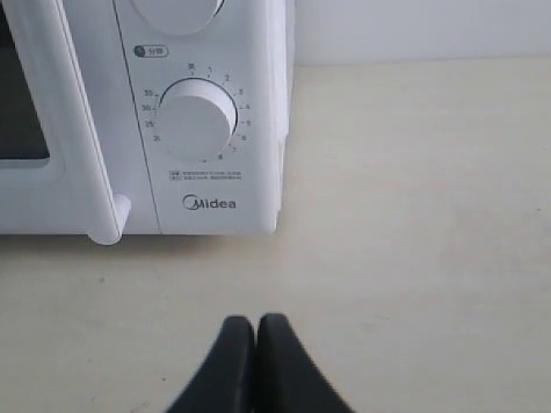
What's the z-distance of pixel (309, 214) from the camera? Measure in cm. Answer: In camera coordinates, pixel (309, 214) has a depth of 44.3 centimeters.
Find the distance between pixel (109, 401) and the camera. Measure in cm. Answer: The image puts pixel (109, 401) at a depth of 31.4 centimeters.
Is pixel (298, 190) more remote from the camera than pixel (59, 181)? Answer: Yes.
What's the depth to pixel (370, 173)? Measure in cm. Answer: The camera's distance to pixel (370, 173) comes out to 48.5 centimeters.
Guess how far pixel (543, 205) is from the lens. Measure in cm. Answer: The depth of pixel (543, 205) is 43.6 centimeters.
